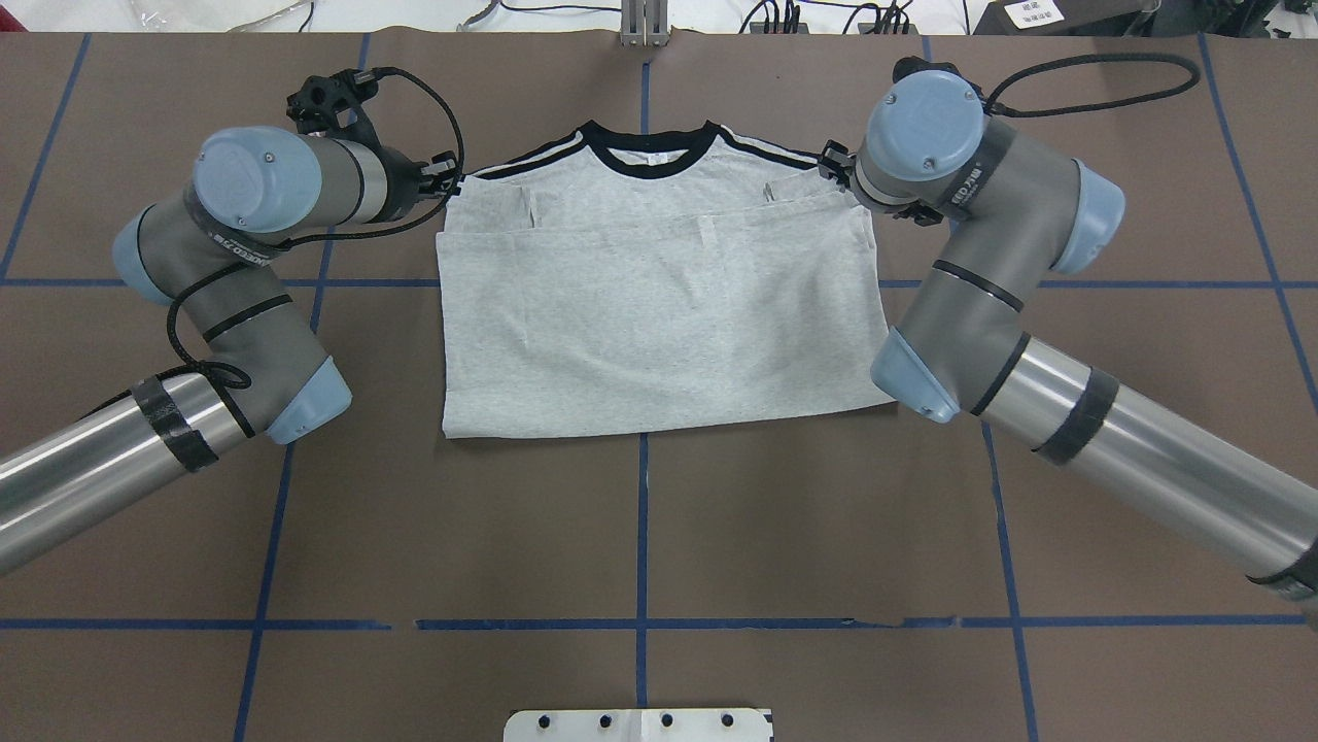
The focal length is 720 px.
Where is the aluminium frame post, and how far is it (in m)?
(643, 23), 0.992 m
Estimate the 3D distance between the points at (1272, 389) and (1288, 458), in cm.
8.4
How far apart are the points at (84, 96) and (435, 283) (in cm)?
58.3
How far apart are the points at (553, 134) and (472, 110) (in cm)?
11.9
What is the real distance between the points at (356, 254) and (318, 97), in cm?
27.2
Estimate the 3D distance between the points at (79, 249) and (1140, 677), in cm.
131.8
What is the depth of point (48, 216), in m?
0.923
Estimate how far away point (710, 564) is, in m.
0.783
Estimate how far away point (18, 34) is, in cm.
102.9
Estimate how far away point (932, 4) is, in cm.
120.7
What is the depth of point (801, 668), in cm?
74.4
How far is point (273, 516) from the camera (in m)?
0.791
